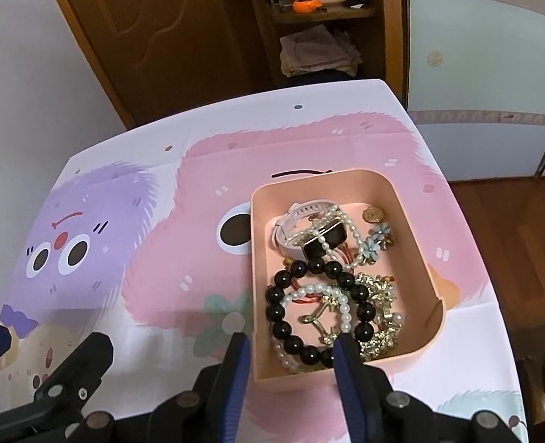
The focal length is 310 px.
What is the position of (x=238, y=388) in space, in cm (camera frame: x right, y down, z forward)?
(-1.1, 5.2, 8.5)

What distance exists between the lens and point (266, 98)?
1.634ft

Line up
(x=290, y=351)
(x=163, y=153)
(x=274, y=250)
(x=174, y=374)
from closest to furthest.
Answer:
(x=290, y=351) → (x=174, y=374) → (x=274, y=250) → (x=163, y=153)

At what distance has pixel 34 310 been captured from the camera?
1.061 ft

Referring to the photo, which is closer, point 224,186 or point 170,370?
point 170,370

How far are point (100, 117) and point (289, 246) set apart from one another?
5.012 ft

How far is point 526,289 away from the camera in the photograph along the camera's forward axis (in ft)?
2.564

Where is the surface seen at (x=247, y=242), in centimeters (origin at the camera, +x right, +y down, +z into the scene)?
(-2.5, 2.1, 30.7)

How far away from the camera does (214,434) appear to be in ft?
0.204

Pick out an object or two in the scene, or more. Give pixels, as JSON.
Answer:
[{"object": "black bead bracelet", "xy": [315, 297]}]

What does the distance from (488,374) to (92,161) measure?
683mm

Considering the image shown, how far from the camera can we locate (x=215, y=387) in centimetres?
8.1

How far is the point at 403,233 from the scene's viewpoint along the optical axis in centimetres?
23.7

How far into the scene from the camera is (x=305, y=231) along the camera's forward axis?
29.3 cm

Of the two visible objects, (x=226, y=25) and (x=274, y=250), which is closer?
(x=274, y=250)

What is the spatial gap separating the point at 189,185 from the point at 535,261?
1.199m

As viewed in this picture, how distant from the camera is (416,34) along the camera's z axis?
0.670 m

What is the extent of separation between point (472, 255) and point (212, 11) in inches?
56.22
